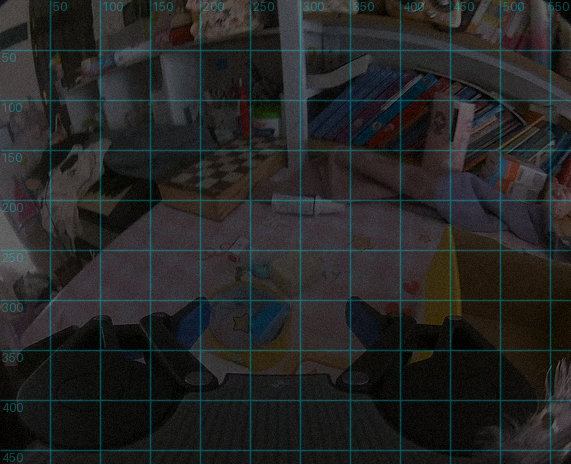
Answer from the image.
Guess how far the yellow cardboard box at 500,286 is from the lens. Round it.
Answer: 22 centimeters
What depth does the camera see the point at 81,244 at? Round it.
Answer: 107 centimeters
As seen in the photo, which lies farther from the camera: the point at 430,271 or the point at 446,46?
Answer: the point at 446,46
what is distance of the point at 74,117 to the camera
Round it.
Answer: 98 centimeters
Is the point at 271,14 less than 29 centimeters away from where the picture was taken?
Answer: no
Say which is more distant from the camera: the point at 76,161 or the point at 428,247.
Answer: the point at 76,161
